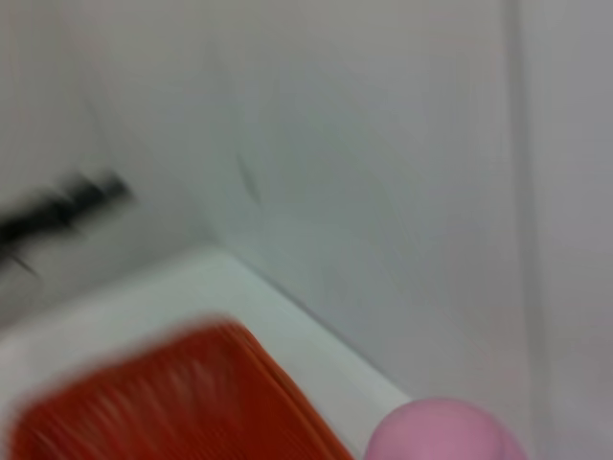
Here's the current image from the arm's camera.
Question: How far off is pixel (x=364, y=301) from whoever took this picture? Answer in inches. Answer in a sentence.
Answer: The depth at pixel (x=364, y=301) is 23.9 inches.

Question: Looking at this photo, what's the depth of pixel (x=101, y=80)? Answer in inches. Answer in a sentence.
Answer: Pixel (x=101, y=80) lies at roughly 40.7 inches from the camera.

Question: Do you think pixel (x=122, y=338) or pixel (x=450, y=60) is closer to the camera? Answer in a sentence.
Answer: Of the two, pixel (x=122, y=338) and pixel (x=450, y=60), the one nearest the camera is pixel (x=450, y=60).

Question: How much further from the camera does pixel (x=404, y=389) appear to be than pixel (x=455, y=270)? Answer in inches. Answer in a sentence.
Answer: The depth of pixel (x=404, y=389) exceeds that of pixel (x=455, y=270) by 6.5 inches.

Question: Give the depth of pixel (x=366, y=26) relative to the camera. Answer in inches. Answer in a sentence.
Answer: Pixel (x=366, y=26) sits 16.6 inches from the camera.

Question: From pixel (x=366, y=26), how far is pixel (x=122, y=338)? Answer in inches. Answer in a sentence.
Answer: Pixel (x=122, y=338) lies at a distance from pixel (x=366, y=26) of about 24.8 inches.

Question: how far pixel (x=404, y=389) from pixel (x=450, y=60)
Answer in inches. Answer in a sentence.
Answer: The vector from pixel (x=404, y=389) to pixel (x=450, y=60) has a length of 14.6 inches.

